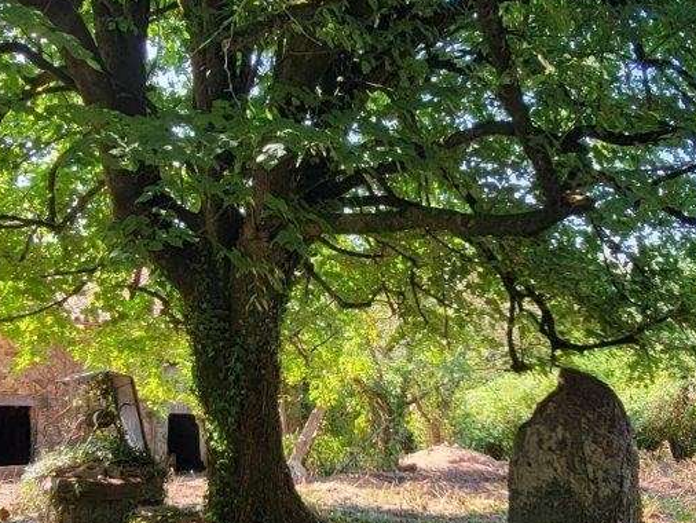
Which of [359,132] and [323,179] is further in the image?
[323,179]

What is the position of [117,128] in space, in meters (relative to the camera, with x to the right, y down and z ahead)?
(-1.36, -0.77, 4.87)

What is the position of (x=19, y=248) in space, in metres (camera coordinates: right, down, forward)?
(-3.54, -0.13, 8.83)

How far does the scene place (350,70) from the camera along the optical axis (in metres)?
6.62

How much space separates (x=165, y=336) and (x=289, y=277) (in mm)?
3236

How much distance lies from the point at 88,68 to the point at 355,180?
240cm

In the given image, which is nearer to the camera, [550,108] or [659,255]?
[550,108]

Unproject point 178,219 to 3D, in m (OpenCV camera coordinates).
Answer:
(-1.46, -0.35, 7.05)

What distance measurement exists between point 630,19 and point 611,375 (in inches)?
392

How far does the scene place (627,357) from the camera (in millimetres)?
9009

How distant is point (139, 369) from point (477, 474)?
674cm

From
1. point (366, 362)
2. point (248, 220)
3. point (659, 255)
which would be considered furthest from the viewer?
point (366, 362)

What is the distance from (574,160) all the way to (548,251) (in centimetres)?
188

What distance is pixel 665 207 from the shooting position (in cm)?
578

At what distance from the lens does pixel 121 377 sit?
29.3 ft

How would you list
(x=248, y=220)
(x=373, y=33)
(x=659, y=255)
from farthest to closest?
(x=659, y=255) → (x=248, y=220) → (x=373, y=33)

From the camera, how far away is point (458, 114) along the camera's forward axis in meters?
7.65

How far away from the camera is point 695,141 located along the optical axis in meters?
5.66

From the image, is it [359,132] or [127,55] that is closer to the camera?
[359,132]

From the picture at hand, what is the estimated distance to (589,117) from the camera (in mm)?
5962

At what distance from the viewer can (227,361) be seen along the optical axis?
764 cm

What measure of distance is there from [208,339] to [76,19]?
3.01 metres

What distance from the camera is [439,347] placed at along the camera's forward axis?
10786 mm
